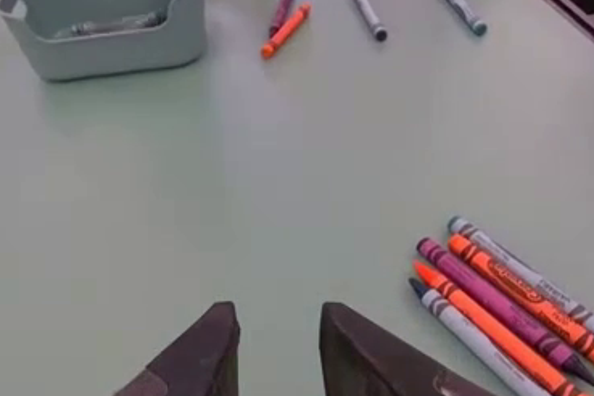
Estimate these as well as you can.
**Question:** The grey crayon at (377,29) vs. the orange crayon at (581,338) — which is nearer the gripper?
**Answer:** The orange crayon

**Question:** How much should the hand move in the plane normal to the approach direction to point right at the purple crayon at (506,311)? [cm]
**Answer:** 11.3 cm to the right and 5.4 cm down

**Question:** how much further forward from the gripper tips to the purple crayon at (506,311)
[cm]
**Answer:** 11.0 cm

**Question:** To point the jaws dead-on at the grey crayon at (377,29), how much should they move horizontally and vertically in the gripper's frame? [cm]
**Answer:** 10.7 cm to the right and 7.1 cm up

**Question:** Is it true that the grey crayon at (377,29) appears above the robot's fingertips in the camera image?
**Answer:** Yes

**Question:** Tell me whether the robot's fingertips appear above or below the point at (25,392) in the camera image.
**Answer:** Above

